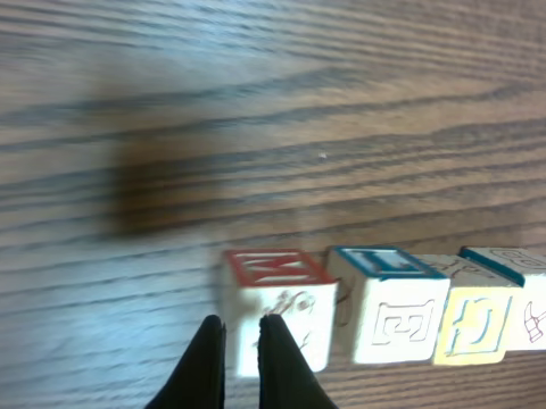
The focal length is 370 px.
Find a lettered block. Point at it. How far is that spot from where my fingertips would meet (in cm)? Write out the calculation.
Where the fingertips would meet: at (234, 336), depth ≈ 9.5 cm
Lettered block: at (480, 307), depth ≈ 12.4 cm
Ahead = object depth - fingertip depth = 12.4 - 9.5 = 2.9 cm
Right of the fingertips ≈ 8.3 cm
Down from the fingertips ≈ 0.1 cm
Straight-line distance = sqrt(ahead^2 + right^2 + down^2) = sqrt(2.9^2 + 8.3^2 + 0.1^2) = 8.8 cm
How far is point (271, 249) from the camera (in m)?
0.14
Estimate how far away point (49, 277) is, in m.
0.12
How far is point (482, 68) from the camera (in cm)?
13.6
